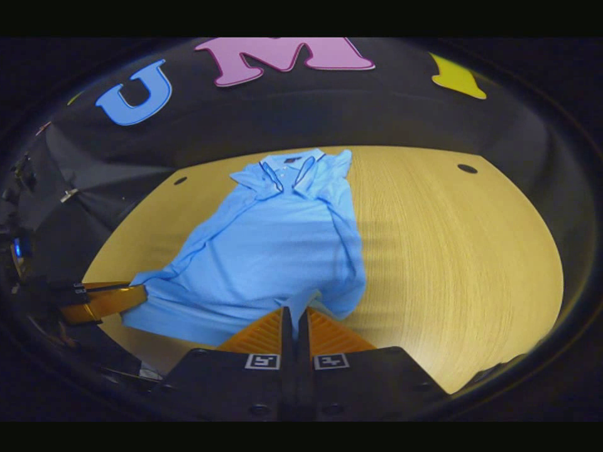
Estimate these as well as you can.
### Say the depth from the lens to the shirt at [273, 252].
12in

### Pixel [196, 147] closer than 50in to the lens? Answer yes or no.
yes

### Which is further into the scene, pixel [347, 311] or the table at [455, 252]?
the table at [455, 252]

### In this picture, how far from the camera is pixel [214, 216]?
15in

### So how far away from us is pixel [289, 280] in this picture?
10in

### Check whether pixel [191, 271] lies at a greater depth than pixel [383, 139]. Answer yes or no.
no

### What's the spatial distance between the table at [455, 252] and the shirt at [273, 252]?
11in

